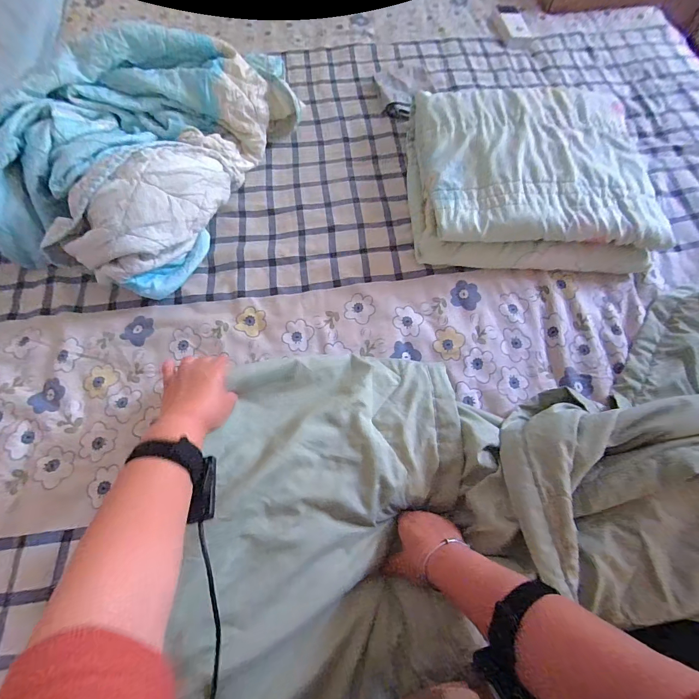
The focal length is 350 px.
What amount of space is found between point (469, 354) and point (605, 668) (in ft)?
1.371

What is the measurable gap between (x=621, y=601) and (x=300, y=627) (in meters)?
0.390

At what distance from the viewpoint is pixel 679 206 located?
73.1 centimetres

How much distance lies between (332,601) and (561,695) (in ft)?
0.830

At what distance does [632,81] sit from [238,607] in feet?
4.540

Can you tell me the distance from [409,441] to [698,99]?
1.134m

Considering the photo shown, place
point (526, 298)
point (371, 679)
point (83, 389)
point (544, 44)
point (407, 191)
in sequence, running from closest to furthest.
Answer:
point (371, 679), point (83, 389), point (526, 298), point (407, 191), point (544, 44)

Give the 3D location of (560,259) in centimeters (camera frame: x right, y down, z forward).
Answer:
(38.7, -16.5, 64.9)

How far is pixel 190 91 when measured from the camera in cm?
66.1

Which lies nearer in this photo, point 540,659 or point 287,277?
point 540,659

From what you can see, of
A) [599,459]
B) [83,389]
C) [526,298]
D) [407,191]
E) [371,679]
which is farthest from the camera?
[407,191]

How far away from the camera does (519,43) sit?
0.951 metres

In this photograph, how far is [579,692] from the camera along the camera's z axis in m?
0.258

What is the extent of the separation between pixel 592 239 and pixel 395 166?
1.371 feet

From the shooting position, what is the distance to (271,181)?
2.500ft

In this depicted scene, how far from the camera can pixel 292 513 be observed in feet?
1.450

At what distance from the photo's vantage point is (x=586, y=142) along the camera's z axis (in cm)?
66.3

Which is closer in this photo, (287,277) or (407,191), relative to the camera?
(287,277)

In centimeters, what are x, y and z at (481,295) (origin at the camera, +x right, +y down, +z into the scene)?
(24.0, -9.8, 64.5)

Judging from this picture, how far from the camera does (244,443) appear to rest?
0.482 metres

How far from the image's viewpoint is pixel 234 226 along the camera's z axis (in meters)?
0.704

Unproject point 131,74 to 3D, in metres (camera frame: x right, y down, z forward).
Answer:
(-0.397, -0.502, 0.646)

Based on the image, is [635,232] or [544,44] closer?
[635,232]
